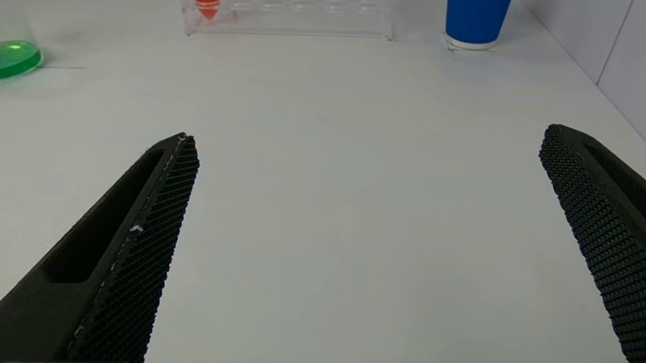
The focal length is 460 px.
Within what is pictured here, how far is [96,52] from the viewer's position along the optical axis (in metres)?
0.484

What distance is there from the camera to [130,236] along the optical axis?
3.48 inches

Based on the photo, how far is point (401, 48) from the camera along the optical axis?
19.63 inches

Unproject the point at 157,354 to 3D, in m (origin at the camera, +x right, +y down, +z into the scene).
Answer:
(-0.081, 0.085, 0.229)

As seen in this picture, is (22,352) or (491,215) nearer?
(22,352)

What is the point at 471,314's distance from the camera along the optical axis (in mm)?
247

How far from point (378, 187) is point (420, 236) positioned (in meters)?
0.051

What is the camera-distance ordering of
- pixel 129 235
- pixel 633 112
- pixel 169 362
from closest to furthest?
pixel 129 235 → pixel 169 362 → pixel 633 112

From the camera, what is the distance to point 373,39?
1.685 feet

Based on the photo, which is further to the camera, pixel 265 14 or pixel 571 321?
pixel 265 14

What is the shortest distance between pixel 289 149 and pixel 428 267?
0.471 feet

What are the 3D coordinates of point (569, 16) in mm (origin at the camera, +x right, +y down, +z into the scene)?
(275, -184, 493)

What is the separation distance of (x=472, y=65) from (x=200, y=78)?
0.276 metres

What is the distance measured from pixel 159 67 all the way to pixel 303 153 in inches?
8.08

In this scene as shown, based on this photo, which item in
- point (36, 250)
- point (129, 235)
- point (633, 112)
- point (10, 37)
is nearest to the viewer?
point (129, 235)

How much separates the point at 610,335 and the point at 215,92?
35.1cm

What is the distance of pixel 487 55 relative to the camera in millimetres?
486

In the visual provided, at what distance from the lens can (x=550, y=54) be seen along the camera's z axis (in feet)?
1.614

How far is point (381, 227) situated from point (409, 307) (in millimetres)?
60

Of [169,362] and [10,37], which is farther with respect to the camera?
[10,37]

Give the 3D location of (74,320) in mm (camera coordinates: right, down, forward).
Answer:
(-38, 21, 71)

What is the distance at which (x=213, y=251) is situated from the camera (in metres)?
0.279

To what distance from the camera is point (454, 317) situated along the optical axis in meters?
0.245
